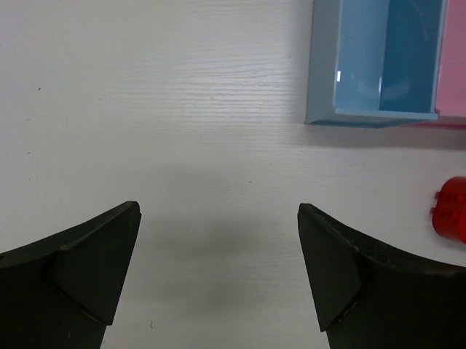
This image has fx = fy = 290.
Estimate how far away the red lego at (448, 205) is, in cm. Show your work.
Actual size ≈ 5.7 cm
Edges: (448, 179), (448, 238)
Size in pixels = 238 - 179 = 59 px
Depth = focal length × actual size / size in pixels = 290 × 5.7 / 59 = 28.0 cm
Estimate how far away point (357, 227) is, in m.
0.28
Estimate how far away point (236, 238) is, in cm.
28.0
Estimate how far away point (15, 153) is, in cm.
27.2
